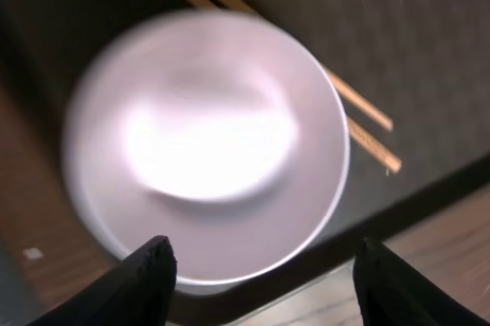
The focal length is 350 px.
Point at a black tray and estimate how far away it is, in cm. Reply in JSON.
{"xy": [440, 39], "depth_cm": 21.1}
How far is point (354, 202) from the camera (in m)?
0.215
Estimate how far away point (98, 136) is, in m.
0.154
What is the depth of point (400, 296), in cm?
6.5
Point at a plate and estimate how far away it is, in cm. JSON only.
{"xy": [207, 141], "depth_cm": 19.5}
